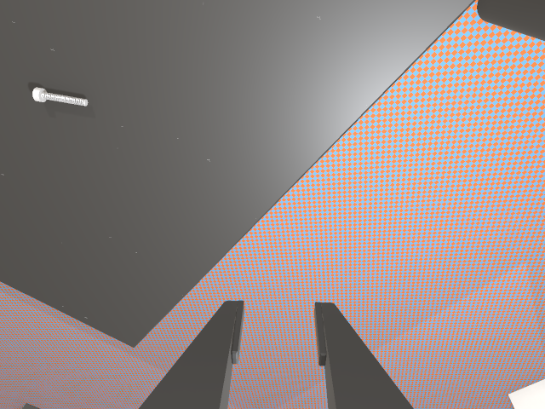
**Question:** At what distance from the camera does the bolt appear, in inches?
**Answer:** 12.2

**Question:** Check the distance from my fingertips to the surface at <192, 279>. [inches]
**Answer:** 12.7

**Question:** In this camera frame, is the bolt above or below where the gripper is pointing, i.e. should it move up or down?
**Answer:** up

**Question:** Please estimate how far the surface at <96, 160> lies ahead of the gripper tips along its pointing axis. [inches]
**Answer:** 9.0

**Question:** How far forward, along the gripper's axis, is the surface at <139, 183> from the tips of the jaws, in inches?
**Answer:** 8.9

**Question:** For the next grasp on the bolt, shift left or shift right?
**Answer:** left

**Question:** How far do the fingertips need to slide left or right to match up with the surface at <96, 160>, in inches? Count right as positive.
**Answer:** -6.9

